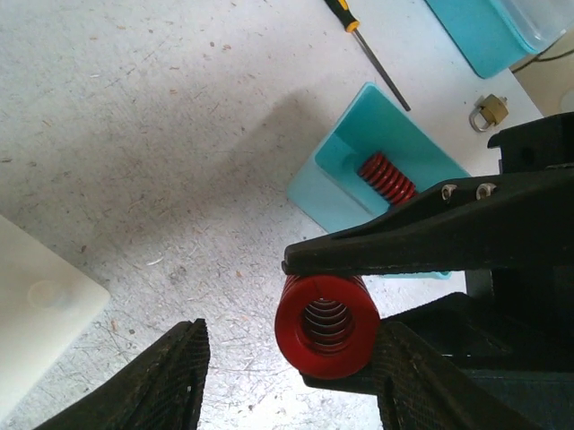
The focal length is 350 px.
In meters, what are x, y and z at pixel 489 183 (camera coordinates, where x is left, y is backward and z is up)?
(-0.060, -0.106, 0.011)

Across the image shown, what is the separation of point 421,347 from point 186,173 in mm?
246

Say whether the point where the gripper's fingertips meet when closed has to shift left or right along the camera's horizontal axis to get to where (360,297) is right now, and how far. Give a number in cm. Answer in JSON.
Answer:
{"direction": "right", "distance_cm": 1.8}

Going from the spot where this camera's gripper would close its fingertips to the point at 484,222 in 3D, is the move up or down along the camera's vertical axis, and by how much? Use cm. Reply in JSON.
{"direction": "up", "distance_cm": 3.3}

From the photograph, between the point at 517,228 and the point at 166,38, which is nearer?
the point at 517,228

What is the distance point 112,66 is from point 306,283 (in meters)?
0.278

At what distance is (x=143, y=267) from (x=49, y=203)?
76 mm

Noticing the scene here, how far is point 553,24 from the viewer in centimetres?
42.4

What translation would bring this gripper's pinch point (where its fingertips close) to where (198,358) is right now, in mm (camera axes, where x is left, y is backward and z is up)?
(24, 9, -1)

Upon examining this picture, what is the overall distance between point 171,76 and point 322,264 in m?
0.270

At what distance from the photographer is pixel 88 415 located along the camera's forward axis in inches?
2.05

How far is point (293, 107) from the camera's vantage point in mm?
345

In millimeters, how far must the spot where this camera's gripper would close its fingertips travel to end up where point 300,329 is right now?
7

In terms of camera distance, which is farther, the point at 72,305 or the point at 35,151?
the point at 35,151

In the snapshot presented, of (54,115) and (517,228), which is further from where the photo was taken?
(54,115)

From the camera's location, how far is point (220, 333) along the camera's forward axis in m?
0.259

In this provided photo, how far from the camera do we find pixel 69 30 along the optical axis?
277 mm

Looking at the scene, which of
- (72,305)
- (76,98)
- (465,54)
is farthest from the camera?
(465,54)

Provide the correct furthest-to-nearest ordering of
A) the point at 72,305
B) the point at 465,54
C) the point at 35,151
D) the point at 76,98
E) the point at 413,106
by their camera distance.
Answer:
1. the point at 465,54
2. the point at 413,106
3. the point at 76,98
4. the point at 35,151
5. the point at 72,305

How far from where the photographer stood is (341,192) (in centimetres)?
25.6

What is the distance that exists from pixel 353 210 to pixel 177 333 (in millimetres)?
201

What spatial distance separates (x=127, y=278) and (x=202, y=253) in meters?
0.055

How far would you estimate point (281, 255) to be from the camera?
0.296 m

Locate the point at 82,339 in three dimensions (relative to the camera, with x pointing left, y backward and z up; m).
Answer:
(0.136, -0.224, -0.078)

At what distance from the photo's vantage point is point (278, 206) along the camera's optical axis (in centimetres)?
30.8

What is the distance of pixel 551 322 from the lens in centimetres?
10.5

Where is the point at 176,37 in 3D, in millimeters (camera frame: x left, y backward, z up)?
(106, -314, 165)
